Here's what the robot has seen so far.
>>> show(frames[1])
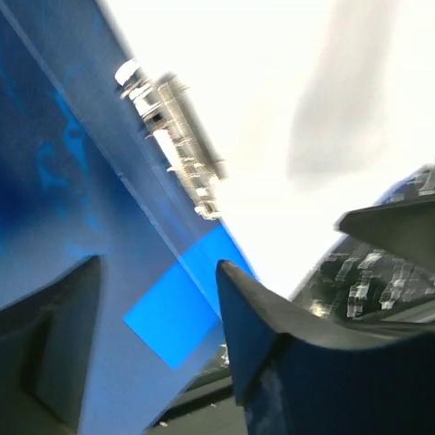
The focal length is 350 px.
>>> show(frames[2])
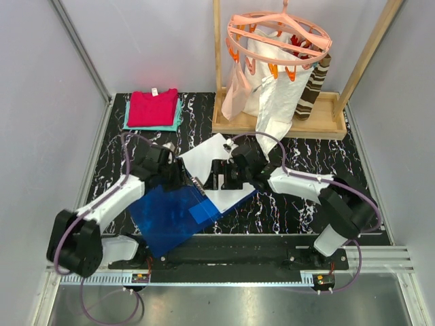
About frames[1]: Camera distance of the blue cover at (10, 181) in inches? 6.7
